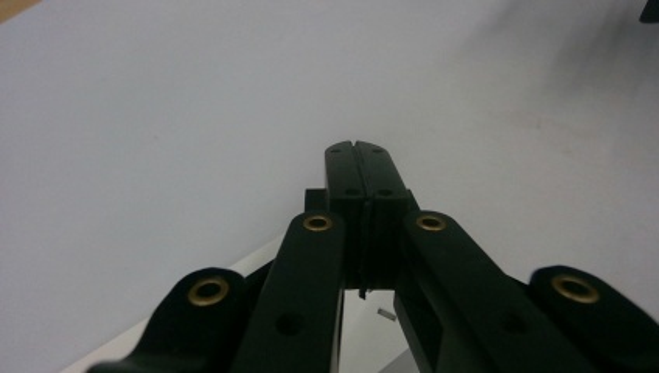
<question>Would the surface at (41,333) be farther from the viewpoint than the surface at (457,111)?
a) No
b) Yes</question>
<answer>a)</answer>
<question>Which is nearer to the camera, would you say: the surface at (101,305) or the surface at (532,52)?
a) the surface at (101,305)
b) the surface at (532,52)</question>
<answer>a)</answer>
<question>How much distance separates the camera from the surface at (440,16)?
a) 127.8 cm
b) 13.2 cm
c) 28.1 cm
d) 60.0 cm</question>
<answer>c)</answer>
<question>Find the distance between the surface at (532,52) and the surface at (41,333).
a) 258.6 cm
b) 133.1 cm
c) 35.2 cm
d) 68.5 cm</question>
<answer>c)</answer>
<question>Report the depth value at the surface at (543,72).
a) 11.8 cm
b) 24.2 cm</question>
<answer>b)</answer>
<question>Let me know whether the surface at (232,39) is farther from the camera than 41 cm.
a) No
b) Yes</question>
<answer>a)</answer>
